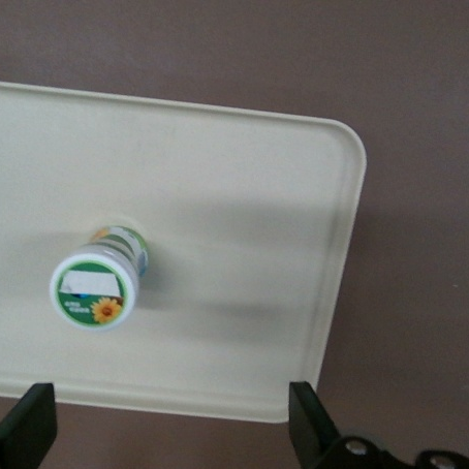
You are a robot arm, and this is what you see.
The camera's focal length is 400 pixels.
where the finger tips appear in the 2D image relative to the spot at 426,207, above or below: below
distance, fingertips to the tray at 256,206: 19.5 cm
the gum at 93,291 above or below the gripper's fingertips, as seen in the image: above
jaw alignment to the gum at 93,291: 5.7 cm left and 1.4 cm up
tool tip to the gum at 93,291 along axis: 9.8 cm
